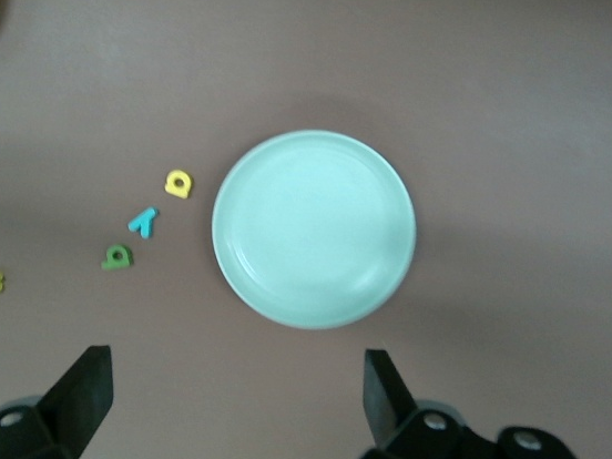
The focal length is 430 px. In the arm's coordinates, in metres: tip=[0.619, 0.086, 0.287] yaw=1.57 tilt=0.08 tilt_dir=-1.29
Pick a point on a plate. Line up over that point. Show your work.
Plate: at (315, 214)
Spot straight below the gripper: (277, 222)
Offset right in the picture: about 0.039 m
Offset up in the picture: about 0.008 m
Picture right, in the arm's axes = (cos(yaw), sin(yaw)) = (cos(1.57), sin(1.57)) = (0.001, 1.000)
Picture up, in the arm's axes = (-sin(yaw), cos(yaw)) = (-1.000, 0.001)
Move = offset right * picture right + offset up * picture up = 0.039 * (0.001, 1.000) + 0.008 * (-1.000, 0.001) = (-0.008, 0.039) m
New position = tip + move = (0.619, 0.086) + (-0.008, 0.039) = (0.611, 0.125) m
Length of the move = sqrt((-0.008)^2 + 0.039^2) = 0.040 m
Lined up before the move (within 0.02 m)? 0.040 >= 0.02, so no
